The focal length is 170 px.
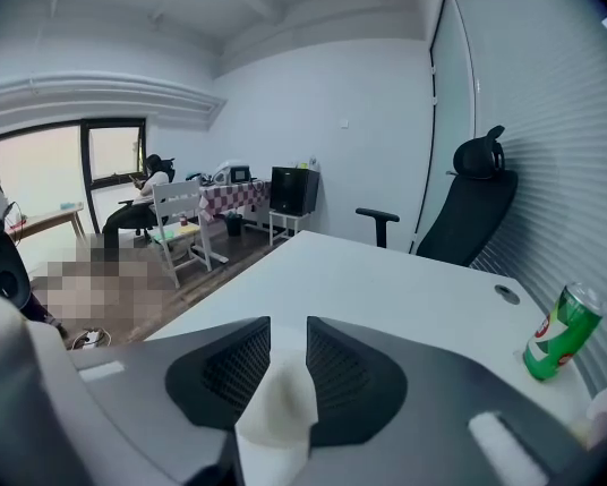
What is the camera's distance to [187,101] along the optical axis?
175.0 centimetres

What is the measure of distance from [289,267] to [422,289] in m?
0.25

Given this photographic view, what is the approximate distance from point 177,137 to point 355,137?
102.89 inches

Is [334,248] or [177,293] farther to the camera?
[177,293]

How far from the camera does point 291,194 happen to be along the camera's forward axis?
5.726 feet

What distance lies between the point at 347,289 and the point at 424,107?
205.7 centimetres

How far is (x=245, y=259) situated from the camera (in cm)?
175.1

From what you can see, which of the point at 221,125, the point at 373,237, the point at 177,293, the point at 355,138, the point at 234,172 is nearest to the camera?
the point at 177,293

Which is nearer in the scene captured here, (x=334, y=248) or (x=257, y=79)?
(x=334, y=248)

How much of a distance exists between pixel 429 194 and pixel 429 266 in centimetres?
151.3

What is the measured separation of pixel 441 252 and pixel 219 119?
128.48 inches

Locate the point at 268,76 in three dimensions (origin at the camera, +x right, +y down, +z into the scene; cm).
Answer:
(-43.0, -223.9, 167.3)

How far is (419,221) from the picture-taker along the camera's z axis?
1642 millimetres

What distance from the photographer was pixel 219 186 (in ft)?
4.42

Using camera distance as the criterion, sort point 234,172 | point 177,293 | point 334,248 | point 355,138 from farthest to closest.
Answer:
1. point 355,138
2. point 234,172
3. point 177,293
4. point 334,248

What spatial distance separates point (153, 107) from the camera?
1.45 metres

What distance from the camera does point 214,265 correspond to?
5.229 ft

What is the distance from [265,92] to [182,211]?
196.7 cm

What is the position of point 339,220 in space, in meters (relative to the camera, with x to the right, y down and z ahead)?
(0.439, -0.276, 2.060)

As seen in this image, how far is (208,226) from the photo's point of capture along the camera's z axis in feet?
8.56

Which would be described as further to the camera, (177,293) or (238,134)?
(238,134)

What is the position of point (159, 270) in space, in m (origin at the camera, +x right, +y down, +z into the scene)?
(-1.459, 0.297, 1.391)

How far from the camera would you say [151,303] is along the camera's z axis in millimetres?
1019
